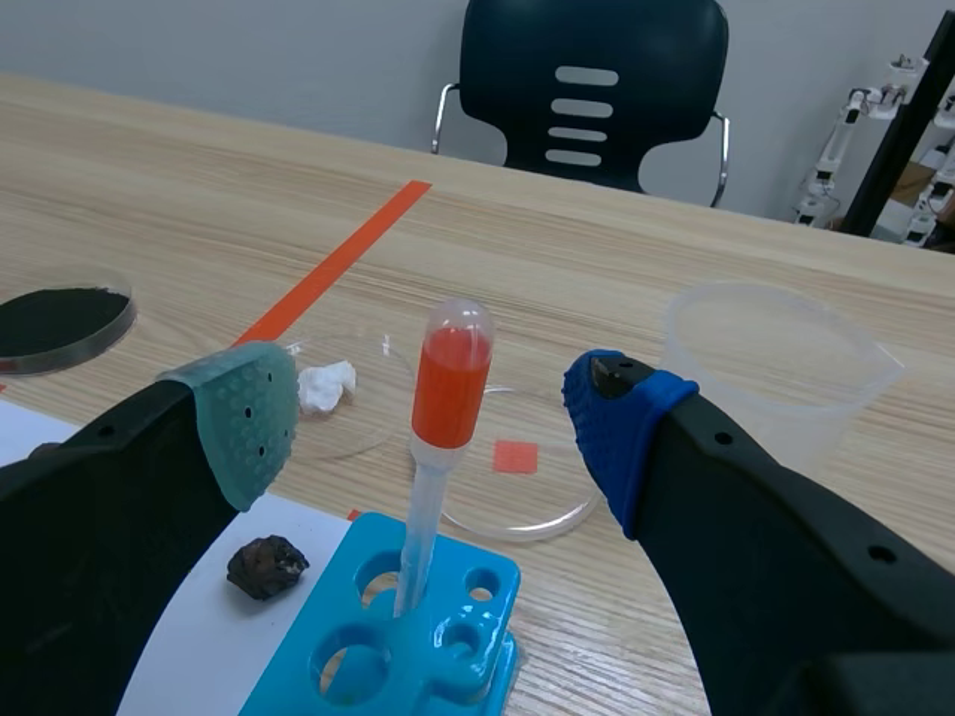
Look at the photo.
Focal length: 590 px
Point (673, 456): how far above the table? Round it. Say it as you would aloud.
Fifteen centimetres
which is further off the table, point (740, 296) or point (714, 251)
Point (740, 296)
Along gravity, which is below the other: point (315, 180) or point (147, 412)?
Point (315, 180)
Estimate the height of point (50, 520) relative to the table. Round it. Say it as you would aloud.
Fifteen centimetres
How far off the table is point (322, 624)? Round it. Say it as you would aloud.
Seven centimetres
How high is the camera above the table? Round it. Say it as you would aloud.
Twenty-two centimetres
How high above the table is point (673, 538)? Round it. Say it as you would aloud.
Thirteen centimetres
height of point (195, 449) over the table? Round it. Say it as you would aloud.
Fourteen centimetres
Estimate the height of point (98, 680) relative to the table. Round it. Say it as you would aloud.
Thirteen centimetres
